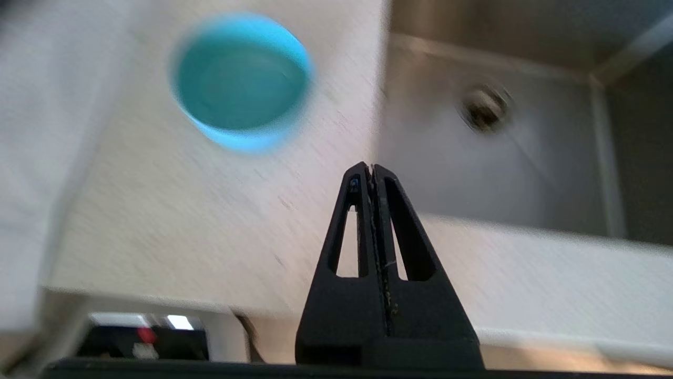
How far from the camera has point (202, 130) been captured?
0.298 meters

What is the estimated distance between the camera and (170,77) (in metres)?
0.330

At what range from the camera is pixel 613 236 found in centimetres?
58.8

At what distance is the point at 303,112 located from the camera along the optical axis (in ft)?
1.125

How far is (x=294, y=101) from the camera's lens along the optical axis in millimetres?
328

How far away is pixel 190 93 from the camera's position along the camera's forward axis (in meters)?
0.304

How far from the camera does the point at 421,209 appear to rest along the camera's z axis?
0.576 m
